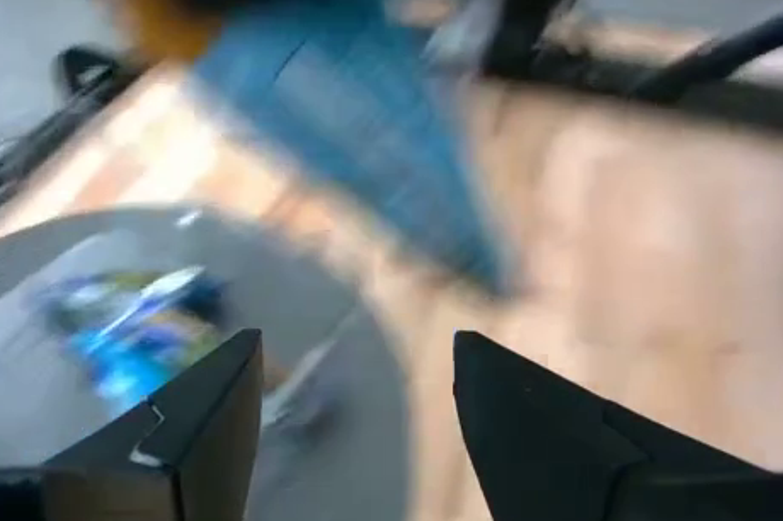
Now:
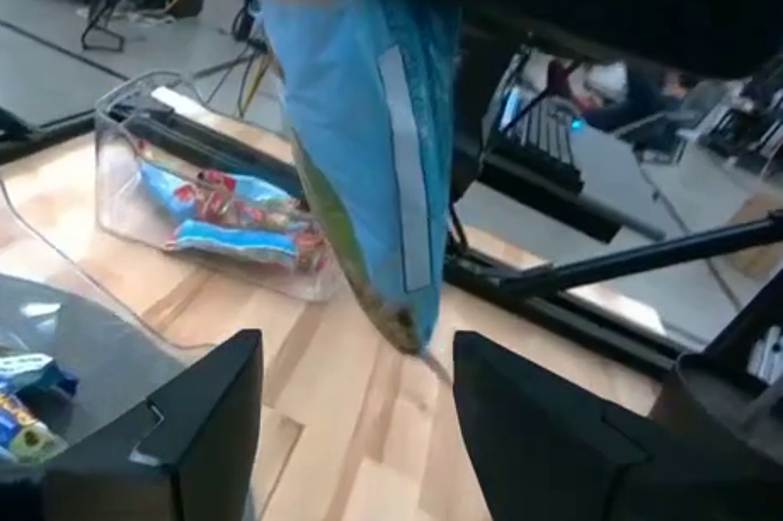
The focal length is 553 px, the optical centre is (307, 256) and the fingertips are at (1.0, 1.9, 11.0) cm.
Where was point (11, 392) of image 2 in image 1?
[176, 305]
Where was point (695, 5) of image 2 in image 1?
out of view
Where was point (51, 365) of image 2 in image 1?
[200, 275]
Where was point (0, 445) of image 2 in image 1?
[171, 355]
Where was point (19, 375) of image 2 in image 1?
[175, 291]
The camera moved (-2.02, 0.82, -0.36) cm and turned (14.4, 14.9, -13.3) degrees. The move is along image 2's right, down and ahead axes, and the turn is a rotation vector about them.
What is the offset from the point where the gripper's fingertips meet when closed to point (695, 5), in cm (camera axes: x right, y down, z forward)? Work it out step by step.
Match in image 1: out of view, so can't triangulate
Estimated depth ≈ 9.0 cm
Right of the camera = (x − centre x) × depth ÷ focal length = (695 − 307) × 9.0 ÷ 553 = 6.3 cm
Down from the camera = (y − centre y) × depth ÷ focal length = (5 − 256) × 9.0 ÷ 553 = -4.1 cm
Offset = (right, down, depth) − fingertips = (6.3, -4.1, 9.0) − (1.0, 1.9, 11.0) = (5.3, -6.0, -2.0) cm
Between the fingers? no
